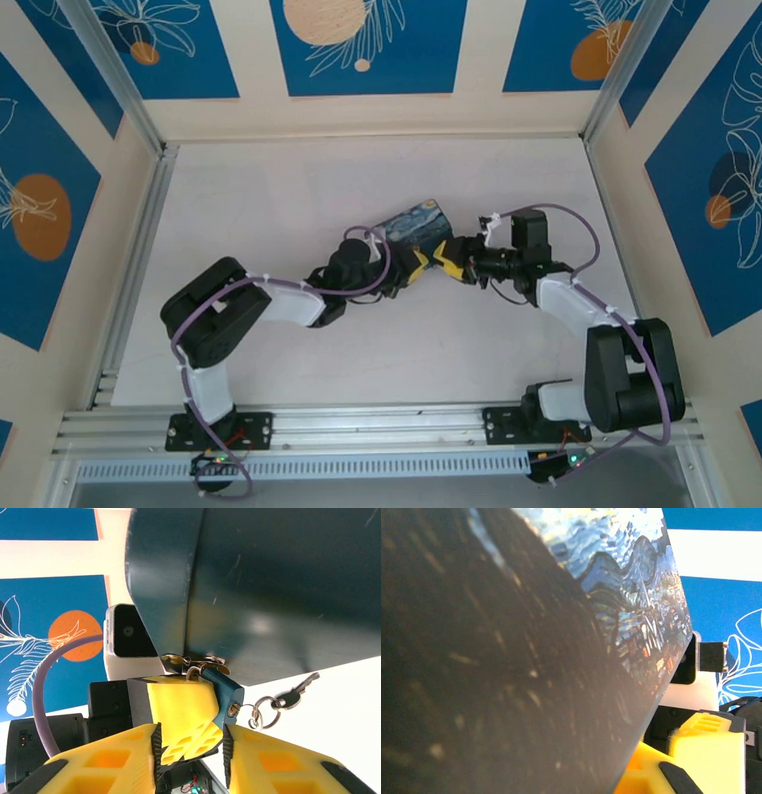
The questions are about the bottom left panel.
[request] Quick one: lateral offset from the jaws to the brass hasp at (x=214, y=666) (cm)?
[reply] 1.1 centimetres to the right
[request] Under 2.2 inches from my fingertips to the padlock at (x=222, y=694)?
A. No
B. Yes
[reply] B
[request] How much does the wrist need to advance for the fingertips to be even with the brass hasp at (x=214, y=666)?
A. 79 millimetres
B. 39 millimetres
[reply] B
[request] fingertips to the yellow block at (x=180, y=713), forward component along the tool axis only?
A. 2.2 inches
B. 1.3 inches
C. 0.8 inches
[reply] C
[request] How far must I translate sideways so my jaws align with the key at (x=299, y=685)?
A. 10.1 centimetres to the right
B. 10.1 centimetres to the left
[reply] A
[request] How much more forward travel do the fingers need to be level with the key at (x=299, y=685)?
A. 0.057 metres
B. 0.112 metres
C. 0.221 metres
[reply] B
